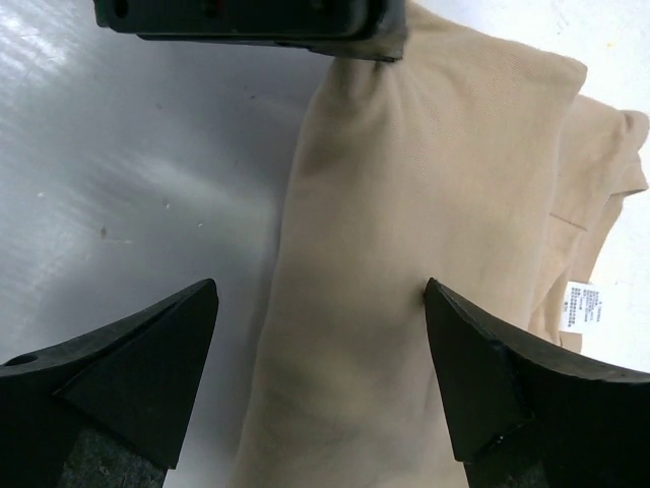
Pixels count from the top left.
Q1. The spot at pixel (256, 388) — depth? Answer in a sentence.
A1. The estimated depth of the spot at pixel (256, 388) from the camera is 0.144 m.

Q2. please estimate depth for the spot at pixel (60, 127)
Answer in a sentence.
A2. In this image, the depth of the spot at pixel (60, 127) is roughly 0.130 m.

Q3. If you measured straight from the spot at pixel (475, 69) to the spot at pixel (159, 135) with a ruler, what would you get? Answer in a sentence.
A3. A string stretched from the spot at pixel (475, 69) to the spot at pixel (159, 135) would measure 0.122 m.

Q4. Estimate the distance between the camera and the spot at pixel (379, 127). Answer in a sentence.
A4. In this image, the depth of the spot at pixel (379, 127) is roughly 0.137 m.

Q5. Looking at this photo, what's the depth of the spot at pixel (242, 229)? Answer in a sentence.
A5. Looking through the camera, the spot at pixel (242, 229) is about 0.157 m away.

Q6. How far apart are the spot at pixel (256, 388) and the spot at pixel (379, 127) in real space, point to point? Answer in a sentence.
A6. Measured point to point, the spot at pixel (256, 388) and the spot at pixel (379, 127) are 0.103 m apart.

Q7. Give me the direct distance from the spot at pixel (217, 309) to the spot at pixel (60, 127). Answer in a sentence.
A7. In the real scene, the spot at pixel (217, 309) and the spot at pixel (60, 127) are separated by 0.081 m, point to point.

